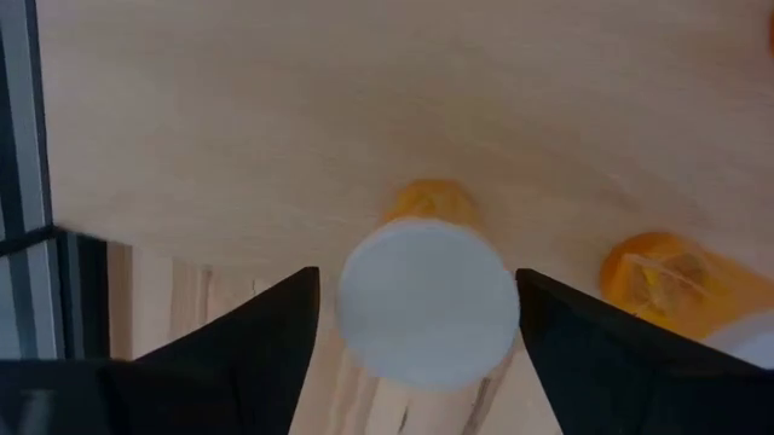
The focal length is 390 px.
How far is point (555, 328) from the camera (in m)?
0.087
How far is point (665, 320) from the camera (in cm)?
14.5
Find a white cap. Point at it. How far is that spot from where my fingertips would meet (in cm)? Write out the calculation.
Where the fingertips would meet: pixel (425, 289), depth ≈ 11.0 cm
White cap: pixel (428, 296), depth ≈ 9.1 cm
Ahead = object depth - fingertip depth = 9.1 - 11.0 = -1.9 cm
Right of the fingertips ≈ -0.1 cm
Down from the fingertips ≈ -0.1 cm
Straight-line distance = √(ahead² + right² + down²) = √((-1.9)² + (-0.1)² + (-0.1)²) = 1.9 cm
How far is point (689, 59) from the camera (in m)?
0.129
